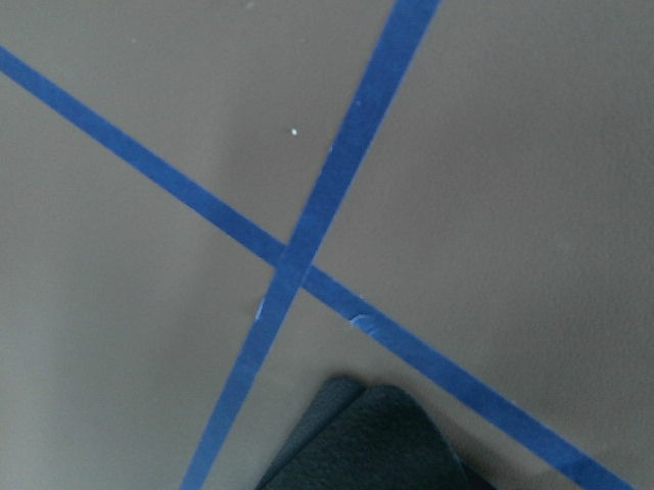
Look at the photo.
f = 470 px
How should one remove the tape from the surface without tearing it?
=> Peel it slowly from one end.
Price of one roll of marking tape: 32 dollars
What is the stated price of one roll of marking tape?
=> 32 dollars
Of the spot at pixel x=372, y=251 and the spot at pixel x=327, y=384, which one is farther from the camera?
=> spot at pixel x=327, y=384
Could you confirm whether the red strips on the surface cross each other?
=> The strips do cross each other, but they are blue rather than red.
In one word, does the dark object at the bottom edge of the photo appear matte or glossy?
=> Matte
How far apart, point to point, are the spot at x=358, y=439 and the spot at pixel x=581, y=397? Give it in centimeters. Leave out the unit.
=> 7.0
